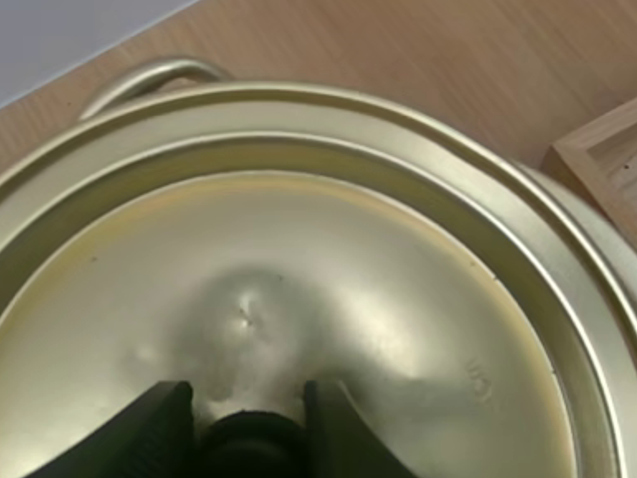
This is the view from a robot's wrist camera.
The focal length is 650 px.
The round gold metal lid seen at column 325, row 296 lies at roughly 14.1 centimeters from the camera.
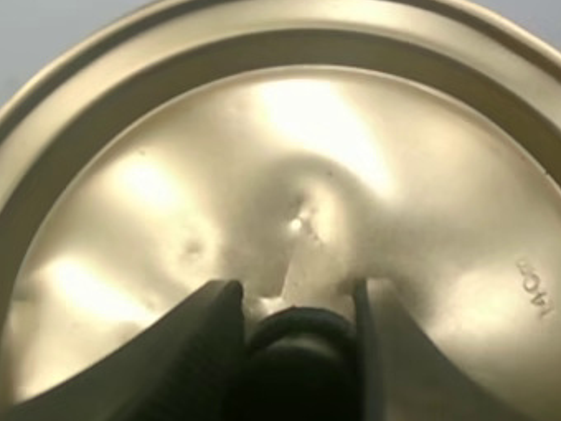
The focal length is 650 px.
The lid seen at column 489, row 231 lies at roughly 13.5 centimeters from the camera.
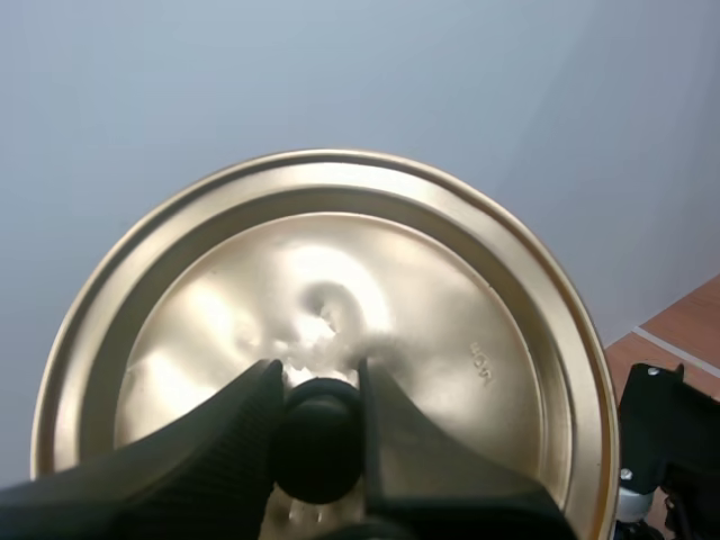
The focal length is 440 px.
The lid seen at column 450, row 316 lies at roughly 13.8 centimeters from the camera.
